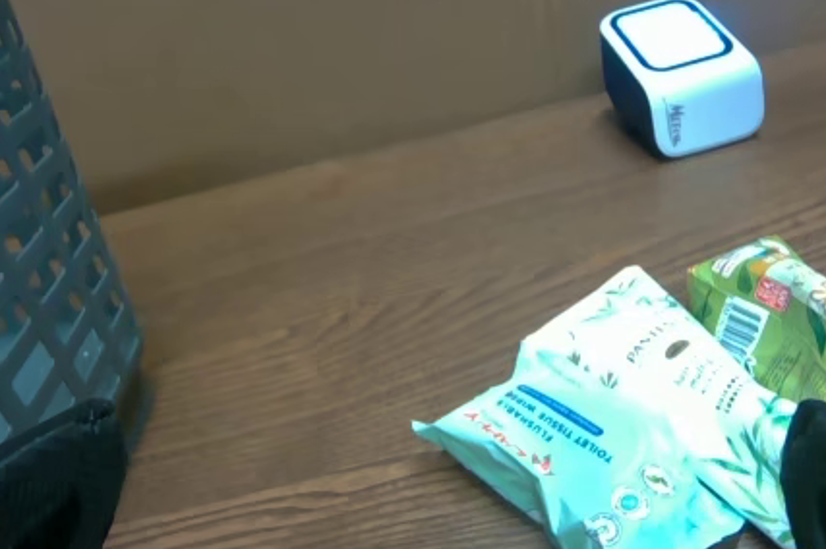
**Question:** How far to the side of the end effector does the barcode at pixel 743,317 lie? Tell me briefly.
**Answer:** Roughly 5.4 inches right.

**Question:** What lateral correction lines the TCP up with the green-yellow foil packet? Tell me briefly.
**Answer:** 6.0 inches right or so.

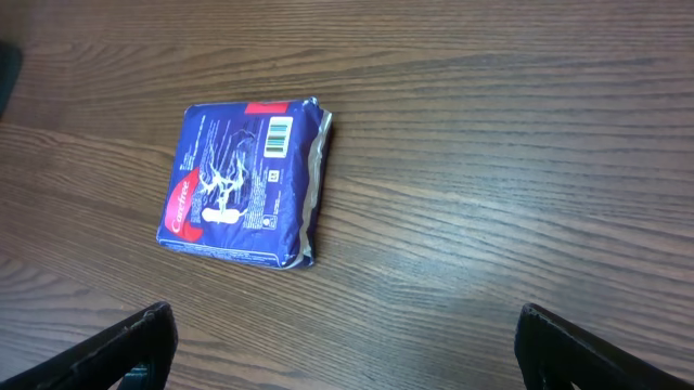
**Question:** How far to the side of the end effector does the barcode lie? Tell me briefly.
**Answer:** Roughly 1.9 inches left.

